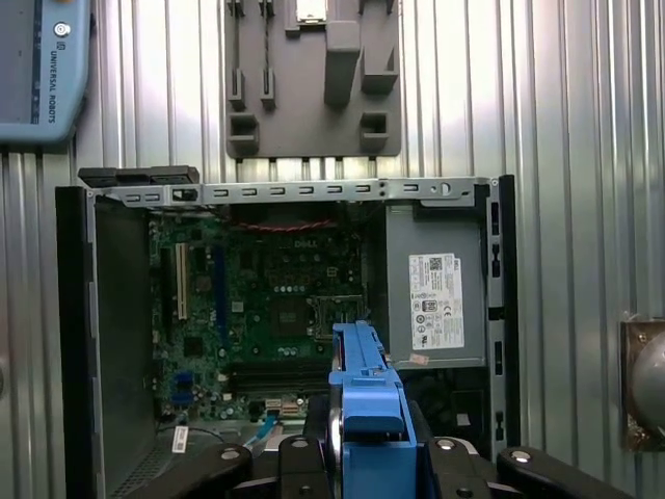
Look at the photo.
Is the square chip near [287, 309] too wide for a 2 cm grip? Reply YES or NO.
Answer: YES.
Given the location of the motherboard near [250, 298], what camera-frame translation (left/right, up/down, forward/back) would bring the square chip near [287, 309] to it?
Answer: Left 4.2 cm / up 1.2 cm / back 0.0 cm.
